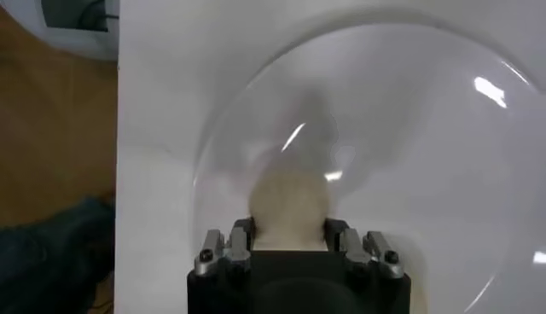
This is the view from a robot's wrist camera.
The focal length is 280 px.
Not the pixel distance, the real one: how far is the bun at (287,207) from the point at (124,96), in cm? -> The distance is about 17.5 centimetres.
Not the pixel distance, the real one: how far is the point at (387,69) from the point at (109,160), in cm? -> The distance is about 103.6 centimetres.
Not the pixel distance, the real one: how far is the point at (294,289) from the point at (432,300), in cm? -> The distance is about 20.1 centimetres.
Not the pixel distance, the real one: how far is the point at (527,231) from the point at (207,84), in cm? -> The distance is about 30.9 centimetres.
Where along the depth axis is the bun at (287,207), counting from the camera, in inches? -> Somewhere near 9.0 inches.
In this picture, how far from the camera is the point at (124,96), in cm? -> Its depth is about 24.8 centimetres.
